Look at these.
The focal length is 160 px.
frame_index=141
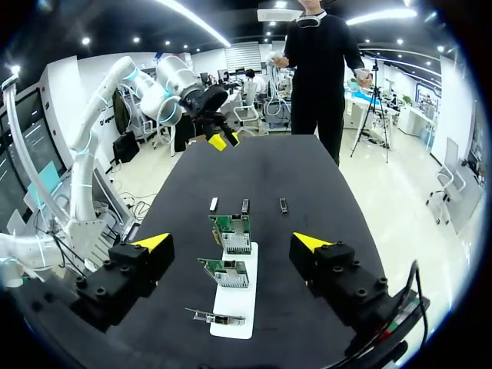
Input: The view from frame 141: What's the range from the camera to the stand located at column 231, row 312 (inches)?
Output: 9.4 in
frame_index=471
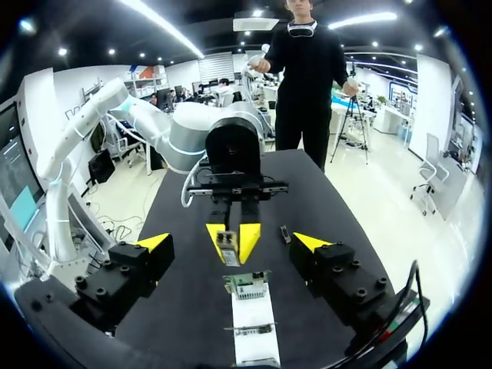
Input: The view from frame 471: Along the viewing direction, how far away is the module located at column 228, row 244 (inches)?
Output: 4.7 in
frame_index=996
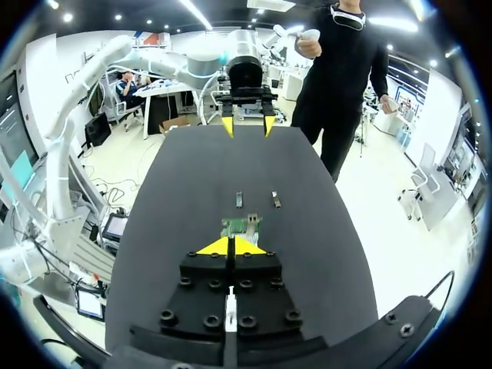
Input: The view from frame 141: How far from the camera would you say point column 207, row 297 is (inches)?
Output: 10.6 in
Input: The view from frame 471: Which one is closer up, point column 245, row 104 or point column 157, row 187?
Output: Point column 245, row 104
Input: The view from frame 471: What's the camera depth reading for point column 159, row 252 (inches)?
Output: 3.3 in
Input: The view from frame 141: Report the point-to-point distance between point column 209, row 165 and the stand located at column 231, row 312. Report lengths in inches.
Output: 21.1 in
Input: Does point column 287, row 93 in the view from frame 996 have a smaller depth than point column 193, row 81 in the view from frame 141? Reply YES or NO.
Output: NO
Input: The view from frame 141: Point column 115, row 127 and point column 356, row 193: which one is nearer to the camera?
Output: Point column 356, row 193
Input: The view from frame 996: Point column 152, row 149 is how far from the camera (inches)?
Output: 79.8 in
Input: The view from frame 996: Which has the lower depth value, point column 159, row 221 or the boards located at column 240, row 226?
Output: The boards located at column 240, row 226
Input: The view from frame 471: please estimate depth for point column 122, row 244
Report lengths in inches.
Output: 2.6 in
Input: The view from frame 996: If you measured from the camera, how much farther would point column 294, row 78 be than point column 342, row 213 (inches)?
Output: 110.3 in
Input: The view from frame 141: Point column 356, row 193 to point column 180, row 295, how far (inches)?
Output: 69.3 in
